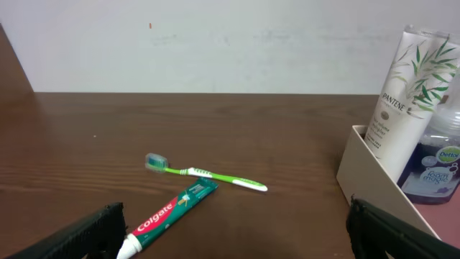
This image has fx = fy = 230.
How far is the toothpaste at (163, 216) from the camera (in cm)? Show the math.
Physical size ≈ 2.1 cm
Edge pixels: (158, 210), (170, 224)
Size in the image = √((170 − 158)² + (224 − 210)²) = 18 px
Distance = focal length × physical size ÷ size in the image = 230 × 2.1 ÷ 18 = 26.8 cm
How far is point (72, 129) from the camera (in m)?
0.474
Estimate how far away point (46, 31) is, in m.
0.554
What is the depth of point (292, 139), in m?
0.438
